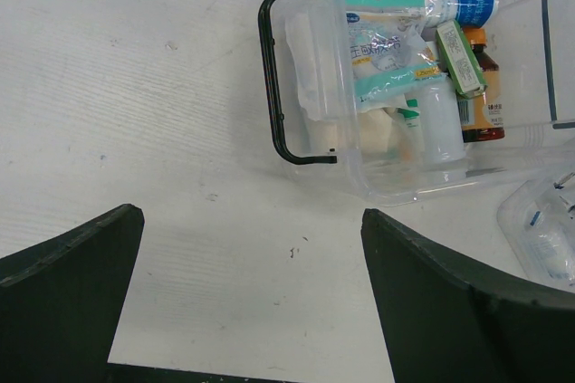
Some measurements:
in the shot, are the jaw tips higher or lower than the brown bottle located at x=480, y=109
In the shot, the jaw tips appear lower than the brown bottle located at x=480, y=109.
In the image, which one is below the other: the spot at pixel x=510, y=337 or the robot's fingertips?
In the image, the spot at pixel x=510, y=337 is below the robot's fingertips.
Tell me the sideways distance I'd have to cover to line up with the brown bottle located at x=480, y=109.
Roughly 0.187 m right for the brown bottle located at x=480, y=109.
